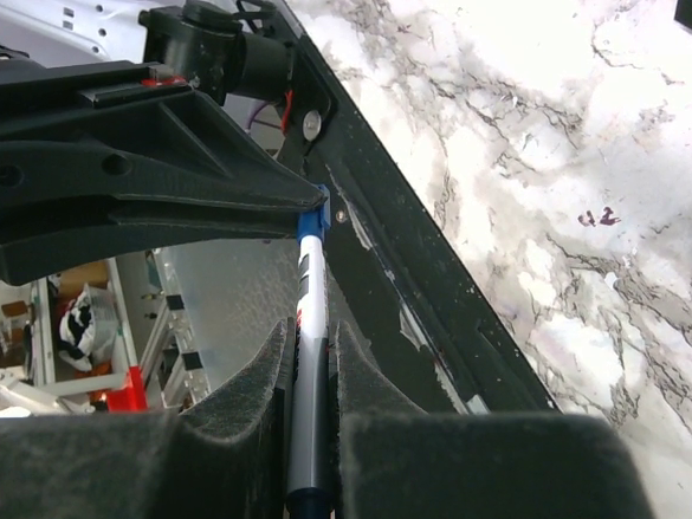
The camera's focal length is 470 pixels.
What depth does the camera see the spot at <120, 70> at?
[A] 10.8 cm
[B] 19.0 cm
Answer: B
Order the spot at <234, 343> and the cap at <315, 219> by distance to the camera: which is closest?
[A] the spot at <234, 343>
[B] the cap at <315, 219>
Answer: B
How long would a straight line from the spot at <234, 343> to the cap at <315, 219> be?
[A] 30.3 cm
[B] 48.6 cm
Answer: B
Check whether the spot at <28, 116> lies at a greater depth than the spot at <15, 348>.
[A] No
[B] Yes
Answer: A
